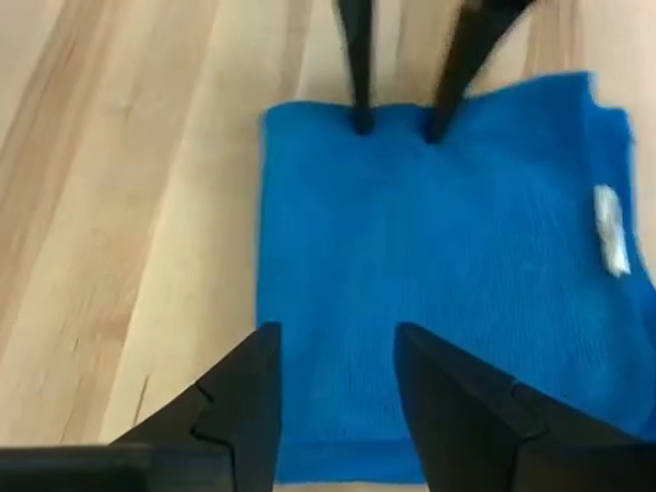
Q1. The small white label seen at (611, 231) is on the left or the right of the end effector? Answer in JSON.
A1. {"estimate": "right"}

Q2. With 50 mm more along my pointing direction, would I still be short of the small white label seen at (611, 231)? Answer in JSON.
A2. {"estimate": true}

